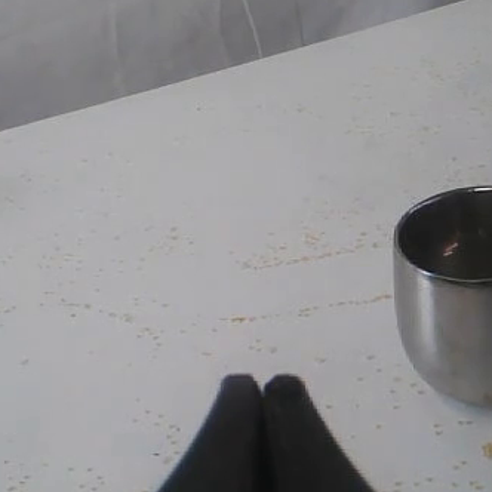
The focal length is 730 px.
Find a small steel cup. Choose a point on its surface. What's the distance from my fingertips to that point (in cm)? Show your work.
Where the fingertips would meet: at (262, 428), depth ~ 12.0 cm
Small steel cup: at (485, 266), depth ~ 32.6 cm
Ahead = object depth - fingertip depth = 32.6 - 12.0 = 20.6 cm
Right of the fingertips ~ 10.3 cm
Down from the fingertips ~ -1.8 cm
Straight-line distance = sqrt(ahead**2 + right**2 + down**2) = sqrt(20.6**2 + 10.3**2 + (-1.8)**2) = 23.1 cm
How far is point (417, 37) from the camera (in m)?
0.670
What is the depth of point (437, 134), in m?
0.513
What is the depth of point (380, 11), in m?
0.785
